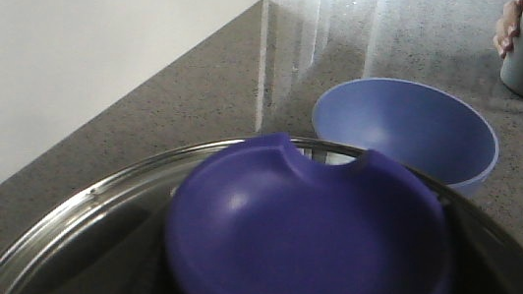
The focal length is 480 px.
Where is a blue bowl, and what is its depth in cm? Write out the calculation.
Pixel: (300, 254)
Edges: (166, 242), (449, 242)
Apparent size = 449 - 166 = 283 px
Real size ≈ 5.2 cm
Distance = focal length · real size / apparent size = 480 · 5.2 / 283 = 8.8 cm
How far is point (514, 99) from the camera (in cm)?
57.6
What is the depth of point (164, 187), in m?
0.176
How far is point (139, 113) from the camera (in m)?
0.466
